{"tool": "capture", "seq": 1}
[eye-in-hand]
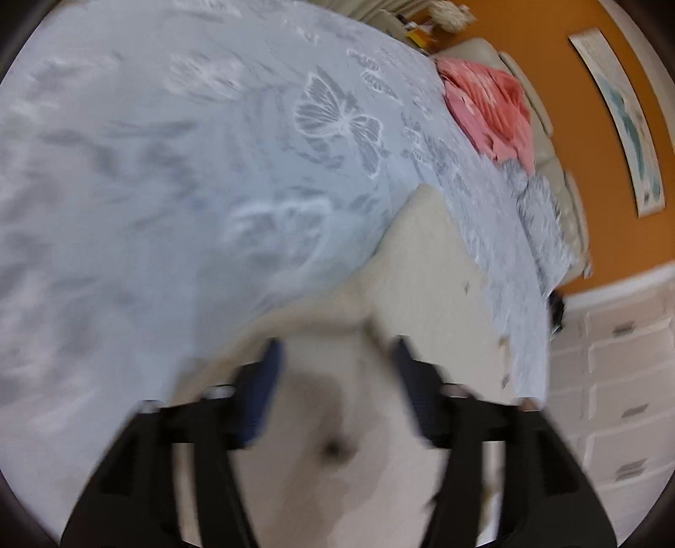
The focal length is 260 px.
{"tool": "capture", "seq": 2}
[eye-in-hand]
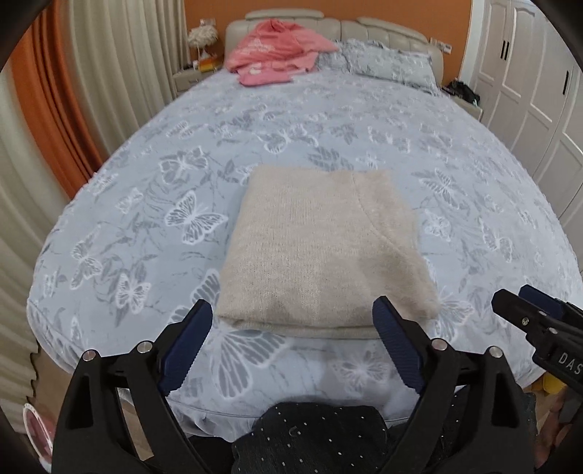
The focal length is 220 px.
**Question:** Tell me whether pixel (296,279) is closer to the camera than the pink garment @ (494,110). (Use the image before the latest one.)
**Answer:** yes

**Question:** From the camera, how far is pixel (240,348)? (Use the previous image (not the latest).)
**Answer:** 12.3 cm

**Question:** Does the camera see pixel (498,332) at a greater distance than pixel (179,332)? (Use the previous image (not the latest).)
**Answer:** yes

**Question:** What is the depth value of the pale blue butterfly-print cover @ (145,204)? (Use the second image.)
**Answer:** 38.0 cm

